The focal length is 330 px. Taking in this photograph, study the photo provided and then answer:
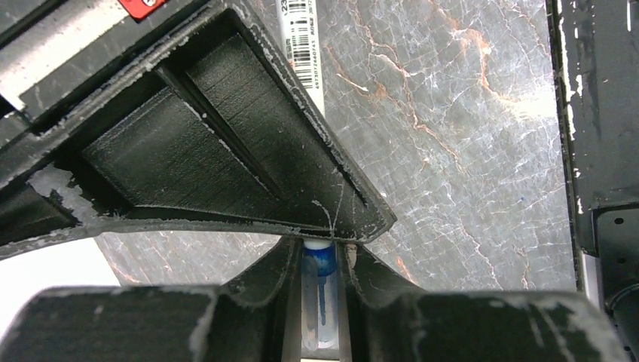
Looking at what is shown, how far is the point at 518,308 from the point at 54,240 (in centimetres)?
9.4

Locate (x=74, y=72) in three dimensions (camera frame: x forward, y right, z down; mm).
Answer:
(62, -48, -21)

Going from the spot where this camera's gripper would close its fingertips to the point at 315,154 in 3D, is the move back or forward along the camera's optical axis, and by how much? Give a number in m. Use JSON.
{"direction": "back", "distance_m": 0.055}

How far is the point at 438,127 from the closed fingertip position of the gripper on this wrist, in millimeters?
197

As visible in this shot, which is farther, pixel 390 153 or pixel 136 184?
pixel 390 153

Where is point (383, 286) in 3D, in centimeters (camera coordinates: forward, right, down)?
(7.3, 1.3, 2.4)

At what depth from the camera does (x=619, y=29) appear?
230mm

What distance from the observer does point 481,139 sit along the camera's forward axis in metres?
0.291

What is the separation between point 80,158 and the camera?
8.1cm

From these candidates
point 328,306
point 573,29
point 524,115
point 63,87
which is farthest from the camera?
point 524,115

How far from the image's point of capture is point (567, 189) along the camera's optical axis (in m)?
0.283

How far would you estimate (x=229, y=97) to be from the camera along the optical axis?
0.278 ft

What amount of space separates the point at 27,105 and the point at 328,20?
0.907 feet

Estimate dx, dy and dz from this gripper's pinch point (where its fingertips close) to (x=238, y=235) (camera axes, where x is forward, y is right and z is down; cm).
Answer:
(29.6, -11.6, 5.5)

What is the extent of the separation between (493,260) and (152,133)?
13.48 inches

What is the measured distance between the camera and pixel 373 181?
0.344m

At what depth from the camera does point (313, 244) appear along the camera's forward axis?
113mm

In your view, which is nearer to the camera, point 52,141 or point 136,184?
point 52,141

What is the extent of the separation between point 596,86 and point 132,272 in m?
0.683

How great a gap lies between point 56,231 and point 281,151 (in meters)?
0.057

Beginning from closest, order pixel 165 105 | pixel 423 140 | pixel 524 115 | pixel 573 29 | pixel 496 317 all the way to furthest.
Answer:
pixel 496 317 < pixel 165 105 < pixel 573 29 < pixel 524 115 < pixel 423 140

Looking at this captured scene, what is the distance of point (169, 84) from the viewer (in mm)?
75

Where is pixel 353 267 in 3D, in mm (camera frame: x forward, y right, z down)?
(88, 8, 23)

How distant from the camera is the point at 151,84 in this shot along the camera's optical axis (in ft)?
0.245

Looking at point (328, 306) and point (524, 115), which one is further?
point (524, 115)

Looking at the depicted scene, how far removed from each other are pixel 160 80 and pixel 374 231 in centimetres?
7.5

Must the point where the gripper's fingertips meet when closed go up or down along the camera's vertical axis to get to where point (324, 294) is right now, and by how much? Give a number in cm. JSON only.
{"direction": "down", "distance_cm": 2.2}
